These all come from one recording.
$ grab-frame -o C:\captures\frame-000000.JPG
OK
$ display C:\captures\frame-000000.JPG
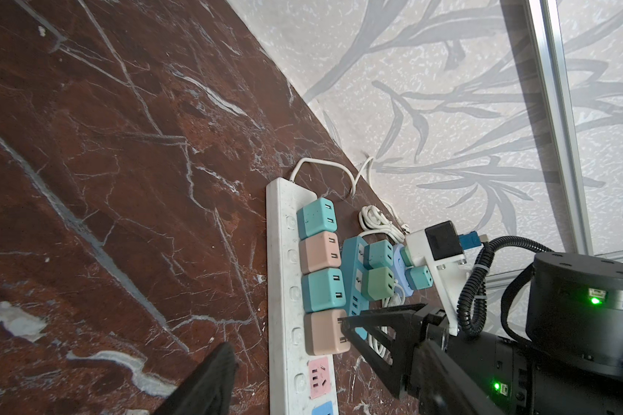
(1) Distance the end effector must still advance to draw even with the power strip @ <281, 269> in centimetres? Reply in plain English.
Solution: Projected onto the approach axis, the distance from the fingertips to the power strip @ <281, 269> comes to 17.0 centimetres.
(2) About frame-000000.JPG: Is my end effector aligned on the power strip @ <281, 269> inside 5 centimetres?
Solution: No
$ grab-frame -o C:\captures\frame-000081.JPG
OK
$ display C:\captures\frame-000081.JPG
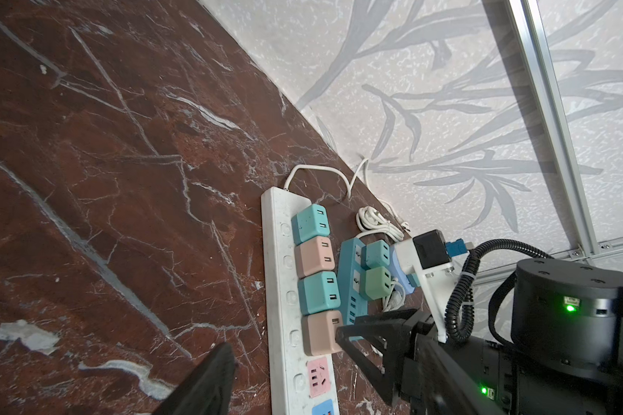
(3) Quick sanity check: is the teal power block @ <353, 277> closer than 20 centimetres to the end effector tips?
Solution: No
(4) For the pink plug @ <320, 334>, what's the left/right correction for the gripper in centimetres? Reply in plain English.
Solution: In the left-right direction, the pink plug @ <320, 334> is displaced from the claw by 0.6 centimetres left.
